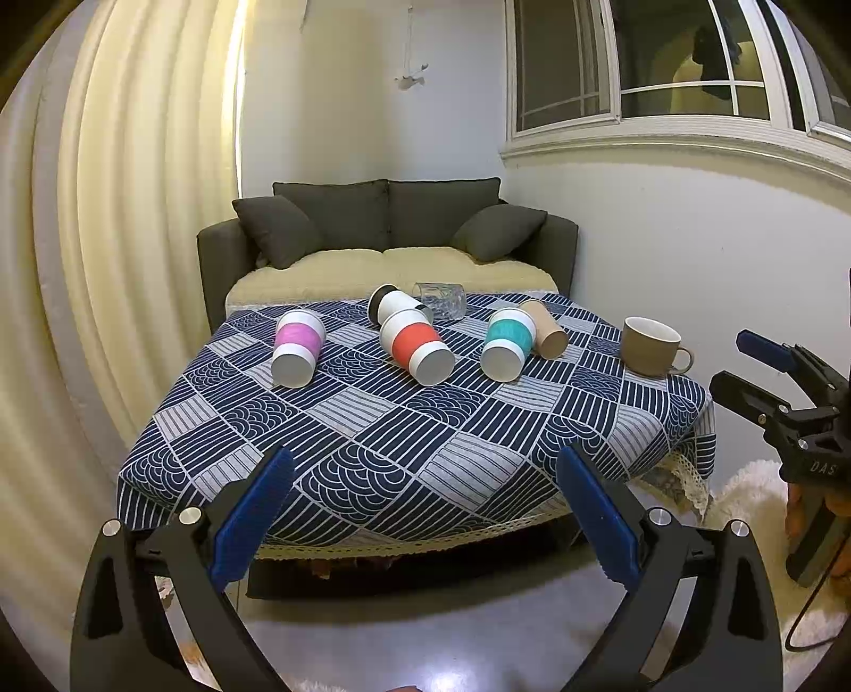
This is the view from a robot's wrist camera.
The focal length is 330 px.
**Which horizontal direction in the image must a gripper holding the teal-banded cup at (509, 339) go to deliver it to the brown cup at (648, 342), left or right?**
right

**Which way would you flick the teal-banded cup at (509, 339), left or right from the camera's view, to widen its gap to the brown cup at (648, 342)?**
left

